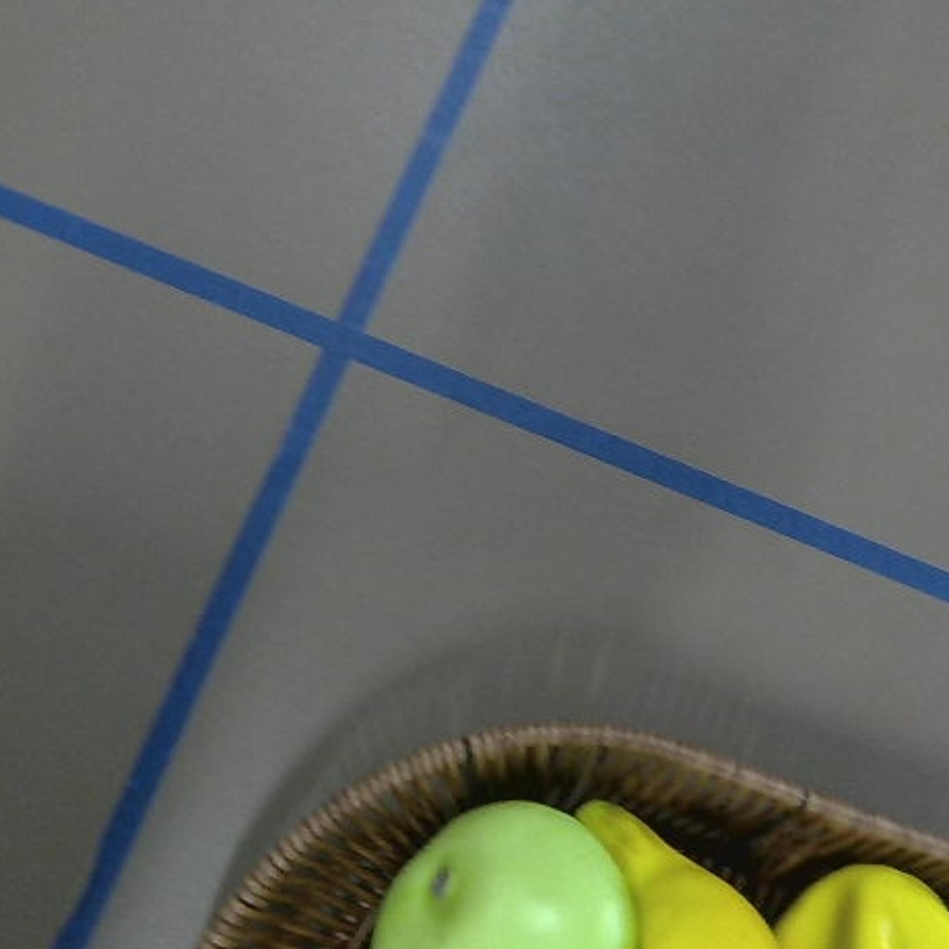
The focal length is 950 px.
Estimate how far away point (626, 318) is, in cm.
33.0
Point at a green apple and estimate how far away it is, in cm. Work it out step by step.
Location: (514, 894)
Endpoints: (390, 889), (626, 889)
Size in pixels = 626 - 390 = 236 px
Real size ~ 6.2 cm
Distance = focal length * real size / size in pixels = 950 * 6.2 / 236 = 25.0 cm
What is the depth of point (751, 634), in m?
0.329
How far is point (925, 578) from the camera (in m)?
0.339
